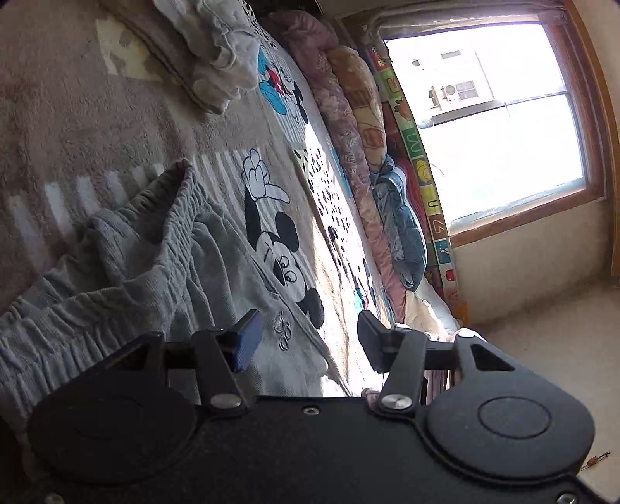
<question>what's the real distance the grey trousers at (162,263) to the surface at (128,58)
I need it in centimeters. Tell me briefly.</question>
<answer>approx 18.3 centimetres</answer>
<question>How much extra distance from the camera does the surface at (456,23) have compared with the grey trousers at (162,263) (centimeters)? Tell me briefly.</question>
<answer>About 93.6 centimetres.</answer>
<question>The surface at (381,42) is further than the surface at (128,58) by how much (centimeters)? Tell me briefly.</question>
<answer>Around 100.7 centimetres deeper.</answer>
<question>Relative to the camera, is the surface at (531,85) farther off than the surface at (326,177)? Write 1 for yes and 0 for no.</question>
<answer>1</answer>
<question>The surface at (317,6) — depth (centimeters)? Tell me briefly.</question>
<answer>Roughly 114.9 centimetres.</answer>
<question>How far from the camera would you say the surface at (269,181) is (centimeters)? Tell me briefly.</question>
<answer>Roughly 38.5 centimetres.</answer>
